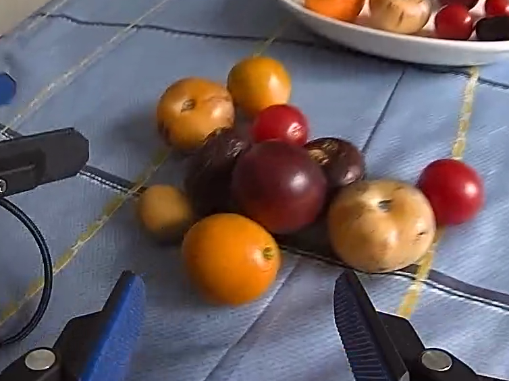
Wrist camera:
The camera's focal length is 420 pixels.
1. Is the orange near (x=232, y=258) too wide to fit in the gripper, which opens to 5 cm?
a. No
b. Yes
a. No
2. The orange near (x=232, y=258) stays where it is. Does the pale apple need to be moved left or right to reach it?
a. right
b. left
b. left
